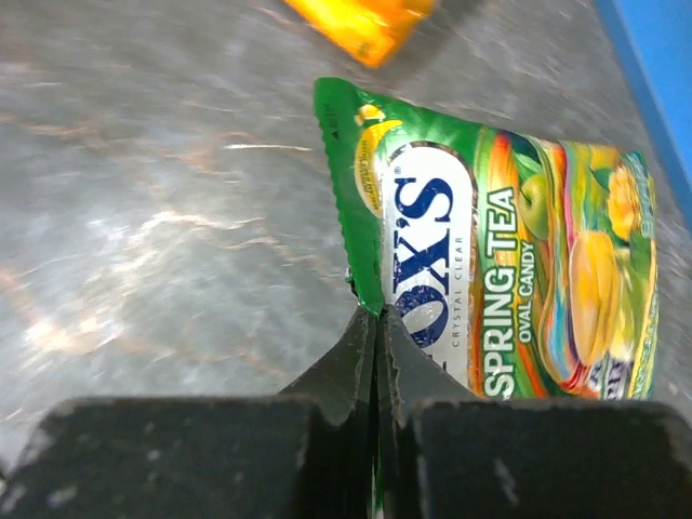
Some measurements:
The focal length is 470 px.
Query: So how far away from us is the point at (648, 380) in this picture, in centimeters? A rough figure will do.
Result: 19 cm.
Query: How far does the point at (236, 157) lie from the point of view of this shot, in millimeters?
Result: Roughly 202 mm from the viewpoint.
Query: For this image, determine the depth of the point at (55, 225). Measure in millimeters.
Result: Estimated at 193 mm.
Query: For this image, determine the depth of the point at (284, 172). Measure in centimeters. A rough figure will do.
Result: The point at (284, 172) sits about 20 cm away.
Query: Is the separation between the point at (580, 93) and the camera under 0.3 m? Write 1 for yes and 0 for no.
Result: 1
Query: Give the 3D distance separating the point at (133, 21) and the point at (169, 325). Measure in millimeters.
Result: They're about 128 mm apart.
